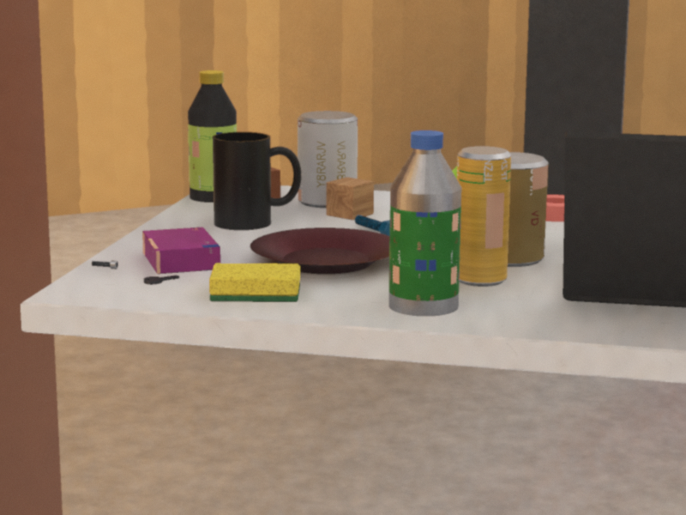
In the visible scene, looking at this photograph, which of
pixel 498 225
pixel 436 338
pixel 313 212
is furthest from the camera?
pixel 313 212

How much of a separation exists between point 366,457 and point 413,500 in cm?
23.1

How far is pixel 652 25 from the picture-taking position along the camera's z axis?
612.9 centimetres

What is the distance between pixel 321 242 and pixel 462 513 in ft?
4.301

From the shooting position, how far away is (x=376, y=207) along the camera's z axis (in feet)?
5.945

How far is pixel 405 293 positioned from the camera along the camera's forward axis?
1.370m

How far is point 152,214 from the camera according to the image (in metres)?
5.197

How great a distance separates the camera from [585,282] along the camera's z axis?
1.400 m

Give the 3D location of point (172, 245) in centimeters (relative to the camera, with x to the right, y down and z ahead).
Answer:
(-17.6, -1.3, 152.1)

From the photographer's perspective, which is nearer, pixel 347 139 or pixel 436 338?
pixel 436 338

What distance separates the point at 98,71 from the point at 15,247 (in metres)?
3.266

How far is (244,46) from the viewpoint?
533.3 centimetres

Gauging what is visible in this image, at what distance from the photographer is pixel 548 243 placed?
5.384ft

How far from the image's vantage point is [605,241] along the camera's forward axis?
1351 mm

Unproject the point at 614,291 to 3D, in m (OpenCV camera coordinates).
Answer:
(0.259, 0.032, 1.403)

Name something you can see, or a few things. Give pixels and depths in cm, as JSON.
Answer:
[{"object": "cube", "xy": [349, 197], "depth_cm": 173.9}, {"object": "key", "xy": [158, 279], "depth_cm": 147.5}]

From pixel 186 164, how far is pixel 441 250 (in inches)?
159.44

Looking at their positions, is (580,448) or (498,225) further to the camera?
(580,448)
